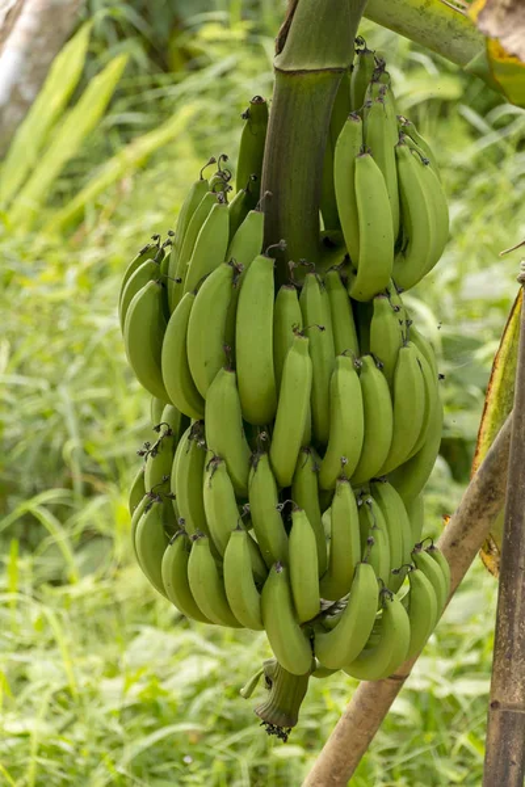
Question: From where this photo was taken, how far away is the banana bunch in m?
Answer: 1.51

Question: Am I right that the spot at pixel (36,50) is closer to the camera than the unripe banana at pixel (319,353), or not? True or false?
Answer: False.

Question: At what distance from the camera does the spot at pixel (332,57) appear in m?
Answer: 1.49

